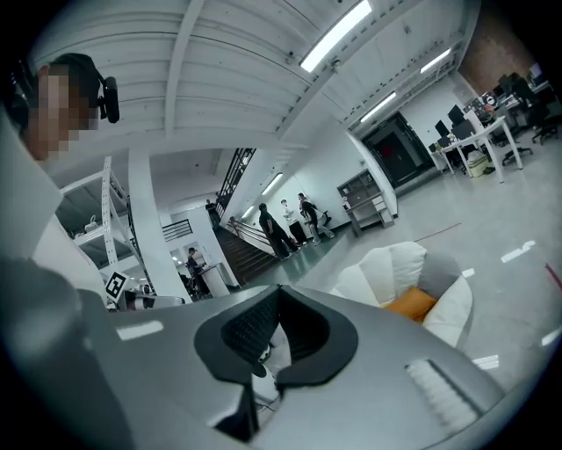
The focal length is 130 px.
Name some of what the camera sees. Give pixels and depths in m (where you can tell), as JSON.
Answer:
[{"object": "seat", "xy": [386, 267], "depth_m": 0.709}, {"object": "pillow", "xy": [411, 304]}]

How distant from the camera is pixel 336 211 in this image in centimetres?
338.1

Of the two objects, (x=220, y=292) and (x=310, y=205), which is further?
(x=310, y=205)

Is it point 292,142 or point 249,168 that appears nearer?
point 292,142

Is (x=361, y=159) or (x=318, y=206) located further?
(x=318, y=206)

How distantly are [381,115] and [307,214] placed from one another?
4067 millimetres

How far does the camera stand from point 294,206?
4369 millimetres

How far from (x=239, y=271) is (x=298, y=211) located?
253.1 centimetres

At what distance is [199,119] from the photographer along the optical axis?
1442 millimetres

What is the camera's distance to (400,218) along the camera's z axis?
87.98 inches

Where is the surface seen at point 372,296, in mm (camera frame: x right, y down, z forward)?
(607, 518, 711)

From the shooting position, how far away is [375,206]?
2.381 metres

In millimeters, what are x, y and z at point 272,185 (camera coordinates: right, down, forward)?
(-317, -1153, 4495)

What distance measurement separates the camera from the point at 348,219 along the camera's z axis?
321.3 centimetres

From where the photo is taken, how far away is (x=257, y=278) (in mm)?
2901

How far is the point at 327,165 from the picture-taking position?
10.465ft

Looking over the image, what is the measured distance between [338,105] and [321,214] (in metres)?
2.715

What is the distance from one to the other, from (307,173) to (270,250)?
2.557m
